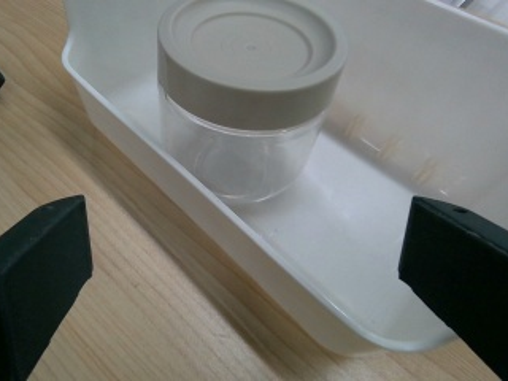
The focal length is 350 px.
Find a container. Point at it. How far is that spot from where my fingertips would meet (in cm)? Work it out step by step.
Where the fingertips would meet: at (241, 210), depth ≈ 11.2 cm
Container: at (253, 53), depth ≈ 14.4 cm
Forward = object depth − fingertip depth = 14.4 − 11.2 = 3.2 cm
Right of the fingertips ≈ 0.8 cm
Down from the fingertips ≈ -6.4 cm
Straight-line distance = √(forward² + right² + down²) = √(3.2² + 0.8² + (-6.4)²) = 7.2 cm
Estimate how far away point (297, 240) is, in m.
0.188
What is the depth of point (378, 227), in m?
0.195
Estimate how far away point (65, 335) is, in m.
0.154
